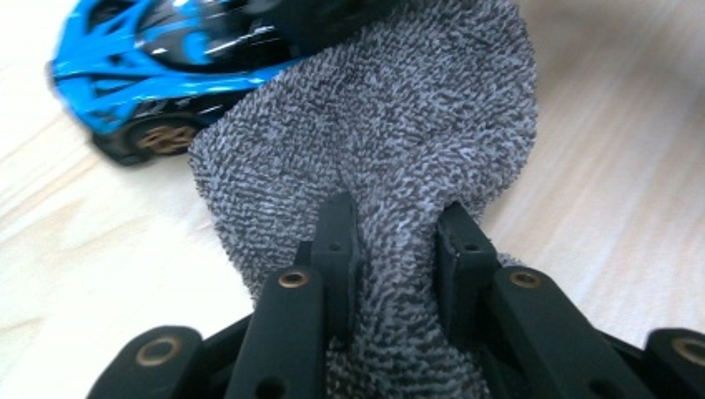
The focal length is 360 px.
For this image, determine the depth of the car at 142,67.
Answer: About 11.3 centimetres
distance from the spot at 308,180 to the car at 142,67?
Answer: About 6.9 centimetres
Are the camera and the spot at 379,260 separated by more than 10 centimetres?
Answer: No
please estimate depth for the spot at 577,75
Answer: About 15.2 centimetres
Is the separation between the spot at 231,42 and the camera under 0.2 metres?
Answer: Yes
